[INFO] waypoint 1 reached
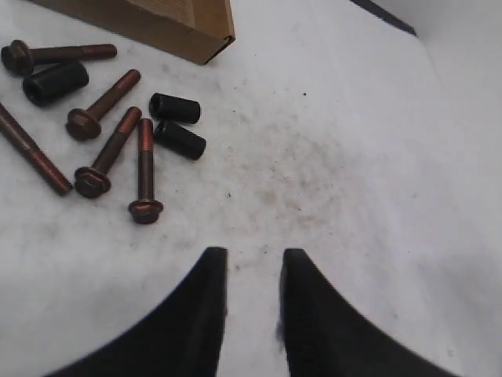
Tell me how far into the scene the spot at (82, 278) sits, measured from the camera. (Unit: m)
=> About 0.205 metres.
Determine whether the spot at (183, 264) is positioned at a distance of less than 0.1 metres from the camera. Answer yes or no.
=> no
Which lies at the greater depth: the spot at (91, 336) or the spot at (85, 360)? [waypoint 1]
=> The spot at (91, 336) is further.
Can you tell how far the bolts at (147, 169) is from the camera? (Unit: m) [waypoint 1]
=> Around 0.245 metres.
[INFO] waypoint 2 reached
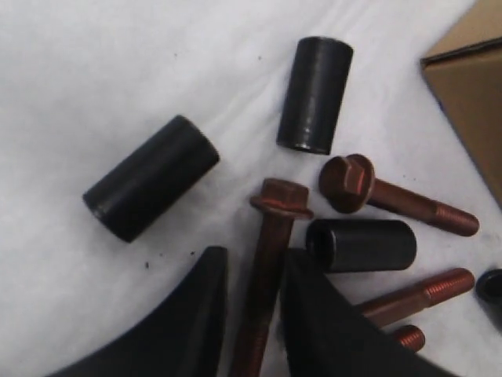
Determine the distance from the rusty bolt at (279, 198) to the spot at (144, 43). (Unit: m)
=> Close to 0.058 metres.
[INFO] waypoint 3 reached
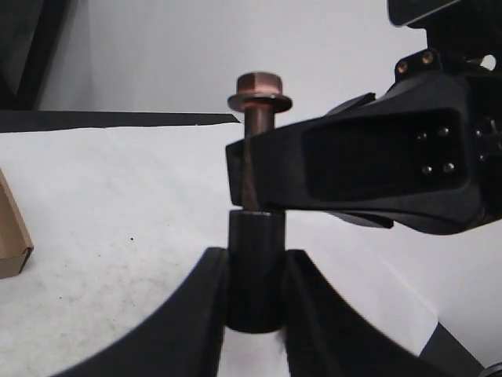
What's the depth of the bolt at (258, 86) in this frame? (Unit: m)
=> Maybe 0.117 metres.
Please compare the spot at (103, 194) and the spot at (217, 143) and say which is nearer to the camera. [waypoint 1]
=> The spot at (103, 194) is closer.
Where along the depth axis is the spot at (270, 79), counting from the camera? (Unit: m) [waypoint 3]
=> Around 0.118 metres.
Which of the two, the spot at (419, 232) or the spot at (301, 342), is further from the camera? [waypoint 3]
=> The farther one is the spot at (419, 232).
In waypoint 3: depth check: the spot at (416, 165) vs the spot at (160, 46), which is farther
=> I'd go with the spot at (160, 46).
